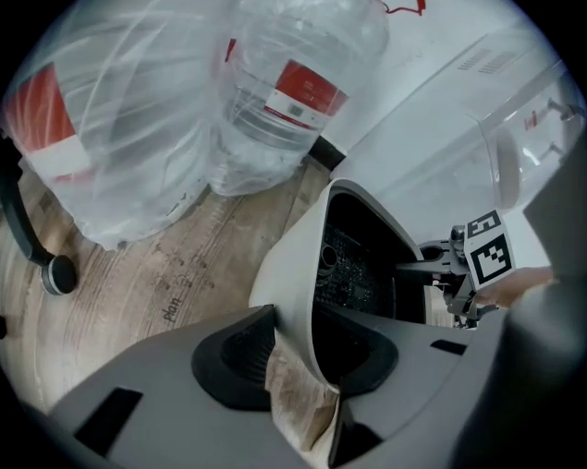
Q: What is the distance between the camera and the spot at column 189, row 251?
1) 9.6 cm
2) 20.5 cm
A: 2
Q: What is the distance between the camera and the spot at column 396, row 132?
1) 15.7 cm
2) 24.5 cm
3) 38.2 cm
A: 2
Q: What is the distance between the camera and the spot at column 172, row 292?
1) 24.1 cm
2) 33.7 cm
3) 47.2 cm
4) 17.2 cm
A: 4
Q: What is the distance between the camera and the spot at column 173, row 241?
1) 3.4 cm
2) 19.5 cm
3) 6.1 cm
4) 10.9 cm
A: 2
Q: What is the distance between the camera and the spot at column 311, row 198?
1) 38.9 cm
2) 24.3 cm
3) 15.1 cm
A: 1
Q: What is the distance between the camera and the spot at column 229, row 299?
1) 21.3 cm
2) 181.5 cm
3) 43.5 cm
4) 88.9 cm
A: 1
